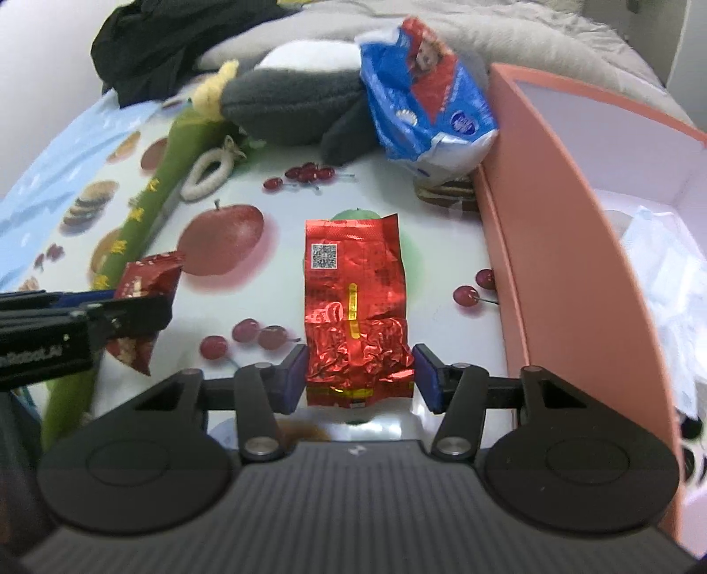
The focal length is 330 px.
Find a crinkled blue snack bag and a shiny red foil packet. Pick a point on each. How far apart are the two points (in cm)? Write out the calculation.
Crinkled blue snack bag: at (433, 120), depth ≈ 23.7 cm
Shiny red foil packet: at (354, 273), depth ≈ 16.2 cm
Difference across the image ≈ 13.6 cm
Depth difference = 23.7 - 16.2 = 7.5 cm
Total distance = √(difference across the image² + depth difference²) = √(13.6² + 7.5²) = 15.5 cm
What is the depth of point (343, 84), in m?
0.28
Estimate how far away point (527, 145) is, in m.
0.17
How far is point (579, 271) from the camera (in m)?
0.12
